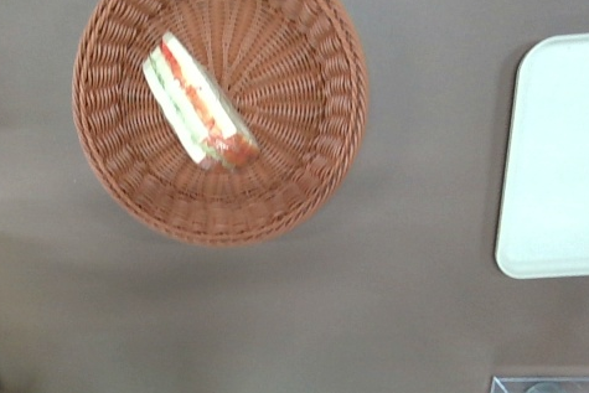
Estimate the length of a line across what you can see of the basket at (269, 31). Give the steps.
Real size: about 29.0 cm
Edges: (73, 95), (367, 95)
Size in pixels = 367 - 73 = 294 px
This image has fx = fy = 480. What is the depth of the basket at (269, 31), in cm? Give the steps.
Depth = focal length * real size / size in pixels = 480 * 29.0 / 294 = 47.3 cm
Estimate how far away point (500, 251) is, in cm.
56.5
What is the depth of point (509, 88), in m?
0.507
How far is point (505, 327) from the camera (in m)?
0.607
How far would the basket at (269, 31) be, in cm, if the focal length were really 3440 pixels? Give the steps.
Depth = focal length * real size / size in pixels = 3440 * 29.0 / 294 = 339.3 cm
